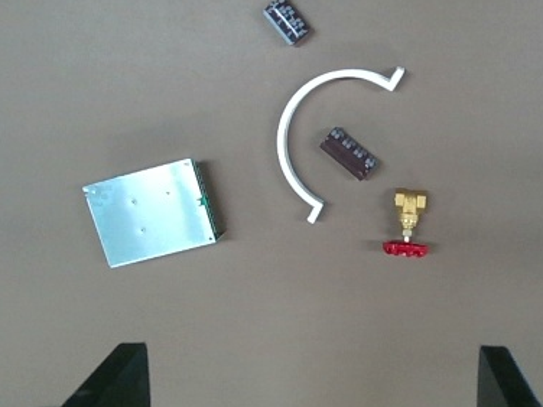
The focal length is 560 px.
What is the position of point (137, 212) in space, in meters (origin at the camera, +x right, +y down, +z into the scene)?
(-0.147, 0.009, 0.655)

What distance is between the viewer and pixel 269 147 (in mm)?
647

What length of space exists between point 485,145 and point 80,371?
0.570 meters

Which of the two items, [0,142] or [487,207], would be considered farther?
[0,142]

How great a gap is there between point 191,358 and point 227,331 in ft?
0.194

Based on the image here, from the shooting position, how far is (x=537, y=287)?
0.627 m

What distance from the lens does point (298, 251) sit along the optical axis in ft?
2.191

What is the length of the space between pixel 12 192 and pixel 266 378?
0.379 metres

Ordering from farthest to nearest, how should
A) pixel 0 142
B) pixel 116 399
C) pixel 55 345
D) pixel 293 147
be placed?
1. pixel 55 345
2. pixel 0 142
3. pixel 293 147
4. pixel 116 399

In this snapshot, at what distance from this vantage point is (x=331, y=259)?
66.3 cm

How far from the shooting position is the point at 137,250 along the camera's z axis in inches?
26.19

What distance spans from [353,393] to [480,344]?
6.55 inches

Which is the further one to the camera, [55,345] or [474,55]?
[55,345]

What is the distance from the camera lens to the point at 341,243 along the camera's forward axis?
2.153 feet

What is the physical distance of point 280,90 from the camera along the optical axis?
63.0 centimetres

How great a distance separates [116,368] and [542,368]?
0.641 meters

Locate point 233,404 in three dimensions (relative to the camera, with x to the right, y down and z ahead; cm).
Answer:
(-4.5, 25.0, 72.6)

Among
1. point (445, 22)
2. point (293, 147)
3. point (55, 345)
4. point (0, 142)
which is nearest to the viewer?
point (445, 22)

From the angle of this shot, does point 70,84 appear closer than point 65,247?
Yes

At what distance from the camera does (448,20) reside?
0.581 metres

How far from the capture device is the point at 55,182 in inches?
27.61

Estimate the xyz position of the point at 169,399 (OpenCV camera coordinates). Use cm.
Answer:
(-12.4, 24.3, 73.9)

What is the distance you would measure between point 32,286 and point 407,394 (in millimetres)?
479
